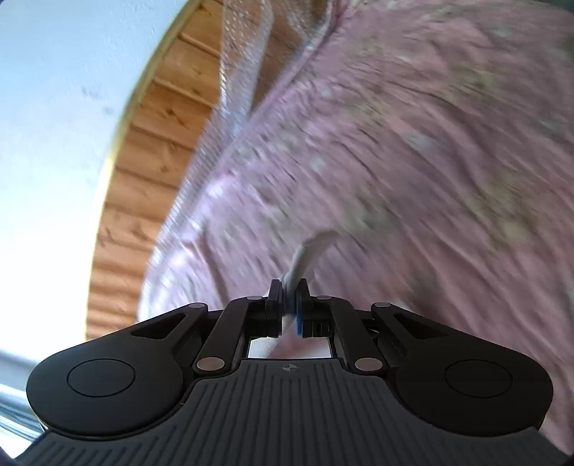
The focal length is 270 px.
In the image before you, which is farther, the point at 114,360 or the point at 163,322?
the point at 163,322

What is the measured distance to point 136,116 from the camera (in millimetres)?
359

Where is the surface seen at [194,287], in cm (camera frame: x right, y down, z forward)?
(-12.4, 6.5, 31.6)

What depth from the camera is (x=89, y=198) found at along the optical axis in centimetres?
40.4

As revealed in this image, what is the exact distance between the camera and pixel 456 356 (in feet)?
0.18

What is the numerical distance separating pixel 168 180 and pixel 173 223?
85 mm

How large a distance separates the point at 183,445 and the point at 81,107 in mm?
505

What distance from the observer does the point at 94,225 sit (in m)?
0.44

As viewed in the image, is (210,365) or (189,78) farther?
(189,78)

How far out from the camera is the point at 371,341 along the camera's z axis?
6.9cm

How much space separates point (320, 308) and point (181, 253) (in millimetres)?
335

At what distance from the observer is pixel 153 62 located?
12.49 inches

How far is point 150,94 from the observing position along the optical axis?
34.6 centimetres

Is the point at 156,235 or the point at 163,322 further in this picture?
the point at 156,235

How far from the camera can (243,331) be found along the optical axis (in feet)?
0.25

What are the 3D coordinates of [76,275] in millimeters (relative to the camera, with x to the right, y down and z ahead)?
(-510, 93, 474)

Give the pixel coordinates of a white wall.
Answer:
[54,108]

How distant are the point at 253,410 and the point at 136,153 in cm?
47.7
